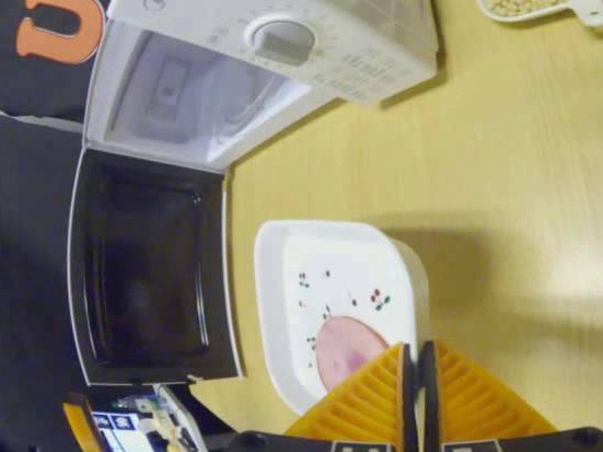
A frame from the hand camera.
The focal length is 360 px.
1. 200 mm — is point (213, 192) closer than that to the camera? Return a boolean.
false
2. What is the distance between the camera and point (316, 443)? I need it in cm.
About 6.9 cm.
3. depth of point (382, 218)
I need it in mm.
233 mm or so.
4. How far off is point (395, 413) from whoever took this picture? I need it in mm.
It's about 88 mm away.
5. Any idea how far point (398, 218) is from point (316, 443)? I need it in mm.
The distance is about 176 mm.
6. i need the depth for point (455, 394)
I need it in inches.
3.5 in or so.
